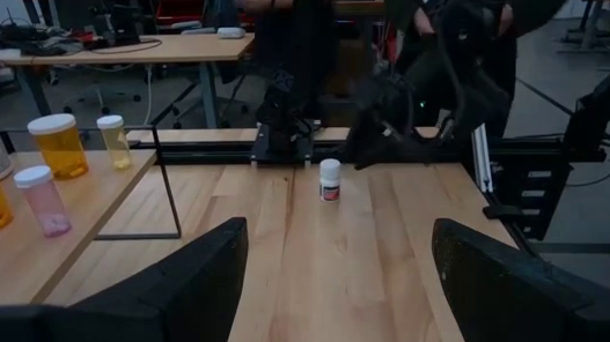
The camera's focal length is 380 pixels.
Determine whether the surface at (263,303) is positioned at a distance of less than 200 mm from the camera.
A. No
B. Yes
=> A
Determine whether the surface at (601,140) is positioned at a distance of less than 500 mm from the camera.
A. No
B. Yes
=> A
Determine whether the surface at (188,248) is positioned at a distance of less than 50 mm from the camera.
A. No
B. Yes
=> A
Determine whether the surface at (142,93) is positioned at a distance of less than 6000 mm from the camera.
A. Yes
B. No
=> A
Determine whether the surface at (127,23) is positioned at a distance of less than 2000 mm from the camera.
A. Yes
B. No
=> B
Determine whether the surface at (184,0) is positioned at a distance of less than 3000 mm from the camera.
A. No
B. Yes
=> A
